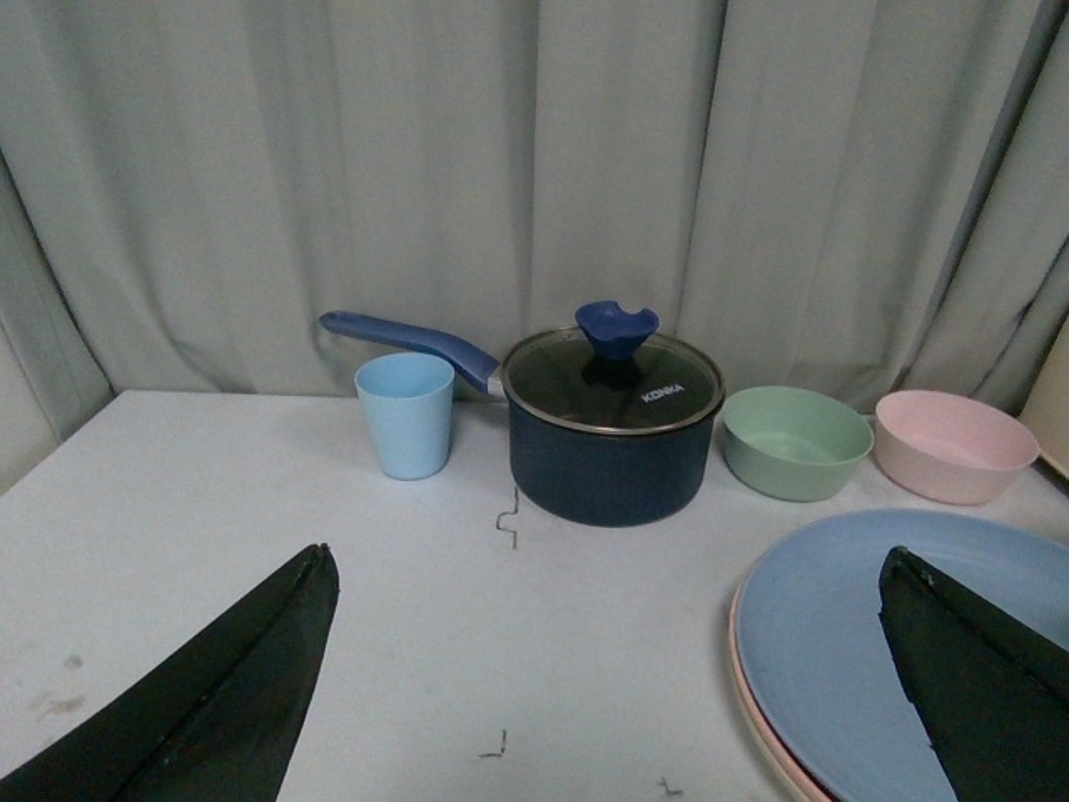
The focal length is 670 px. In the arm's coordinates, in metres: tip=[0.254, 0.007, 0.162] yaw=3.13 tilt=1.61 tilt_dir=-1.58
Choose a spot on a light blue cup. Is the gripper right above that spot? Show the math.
Light blue cup: pixel (406, 416)
Going straight down, the gripper lands: below the image
Error right in the image ~ -0.098 m
Error up in the image ~ 0.364 m
Image right, in the arm's axes = (cos(yaw), sin(yaw)) = (cos(3.13), sin(3.13)) = (-1.000, 0.012)
Image up, in the arm's axes = (-sin(yaw), cos(yaw)) = (-0.012, -1.000)
Move = error right * image right + error up * image up = -0.098 * (-1.000, 0.012) + 0.364 * (-0.012, -1.000) = (0.094, -0.365) m
Goal = tip + move = (0.254, 0.007) + (0.094, -0.365) = (0.348, -0.358) m
Length of the move = sqrt(0.094**2 + (-0.365)**2) = 0.377 m
Lined up (within 0.02 m)? 0.377 >= 0.02, so no
